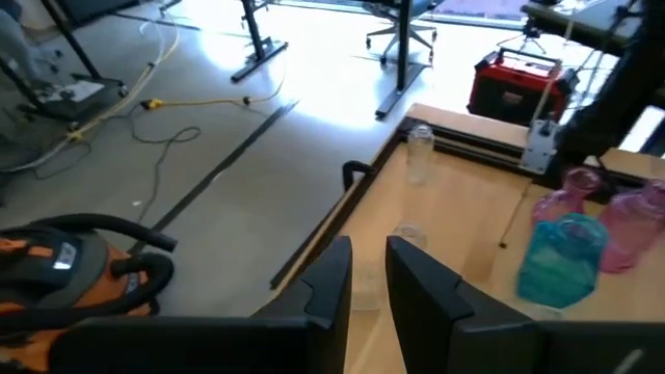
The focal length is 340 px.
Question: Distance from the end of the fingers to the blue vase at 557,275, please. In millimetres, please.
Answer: My estimate: 326 mm.

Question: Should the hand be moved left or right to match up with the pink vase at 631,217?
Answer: For the pink vase at 631,217, it's right.

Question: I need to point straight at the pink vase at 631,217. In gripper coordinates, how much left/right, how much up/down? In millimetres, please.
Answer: The gripper should go 328 mm to the right and 104 mm down.

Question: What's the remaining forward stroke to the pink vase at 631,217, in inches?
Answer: That'd be 9.9 in.

